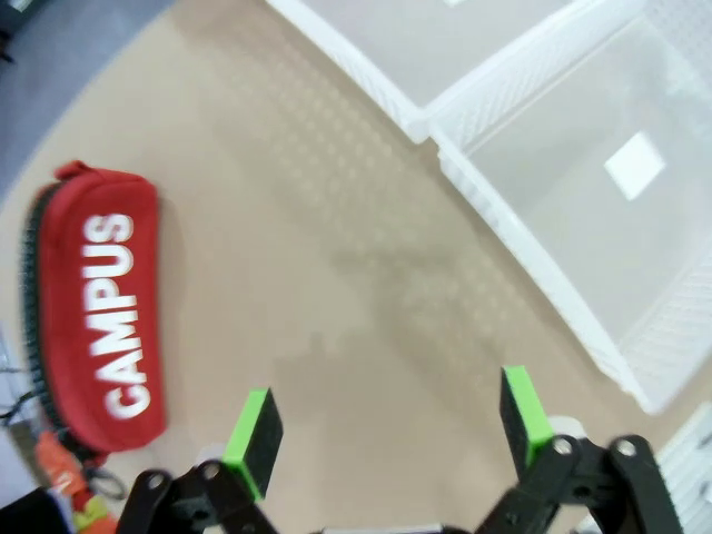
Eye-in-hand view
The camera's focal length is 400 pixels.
Operator: The baskets at <535, 255> or the pouch at <94, 300>: which one is farther away from the camera?
Robot: The pouch
Operator: The point at <18, 245> or the point at <610, 286>: which one is farther away from the camera?
Robot: The point at <18, 245>
Operator: Tell me how far into the scene the point at <198, 130> sits, measured from the camera. (in cm) Roughly is fine.
Robot: 29 cm
